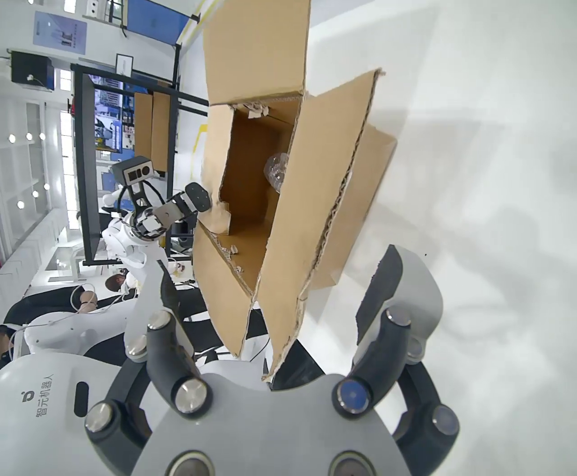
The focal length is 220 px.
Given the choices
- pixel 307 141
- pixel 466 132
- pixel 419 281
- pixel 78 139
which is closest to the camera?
pixel 419 281

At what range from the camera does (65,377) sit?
1.172 ft

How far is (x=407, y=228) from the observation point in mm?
276

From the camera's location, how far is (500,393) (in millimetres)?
200

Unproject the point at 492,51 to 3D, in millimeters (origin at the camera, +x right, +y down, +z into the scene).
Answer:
(215, -191, 190)

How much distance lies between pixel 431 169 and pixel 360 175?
8.1 centimetres

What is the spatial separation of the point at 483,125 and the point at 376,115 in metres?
0.137

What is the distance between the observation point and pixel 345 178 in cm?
11.9

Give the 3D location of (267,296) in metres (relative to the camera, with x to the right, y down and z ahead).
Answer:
(-0.016, 0.067, 0.249)

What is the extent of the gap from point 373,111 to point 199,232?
404mm

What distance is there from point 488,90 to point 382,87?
133 millimetres

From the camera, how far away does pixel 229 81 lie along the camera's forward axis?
0.999 ft

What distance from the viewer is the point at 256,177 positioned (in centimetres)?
51.7

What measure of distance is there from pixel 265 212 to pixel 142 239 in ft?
0.931

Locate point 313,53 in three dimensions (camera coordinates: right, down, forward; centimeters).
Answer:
(6.3, -36.7, 41.1)

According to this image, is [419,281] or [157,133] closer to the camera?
[419,281]

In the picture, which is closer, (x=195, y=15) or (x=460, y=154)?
(x=460, y=154)

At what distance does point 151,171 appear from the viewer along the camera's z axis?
417 millimetres

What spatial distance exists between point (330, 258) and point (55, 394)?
496 mm

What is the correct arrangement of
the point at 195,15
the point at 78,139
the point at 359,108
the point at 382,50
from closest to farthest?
the point at 359,108 → the point at 382,50 → the point at 78,139 → the point at 195,15

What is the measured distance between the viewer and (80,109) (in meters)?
0.738

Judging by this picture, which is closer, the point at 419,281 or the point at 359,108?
the point at 419,281

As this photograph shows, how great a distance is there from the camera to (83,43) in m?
3.169
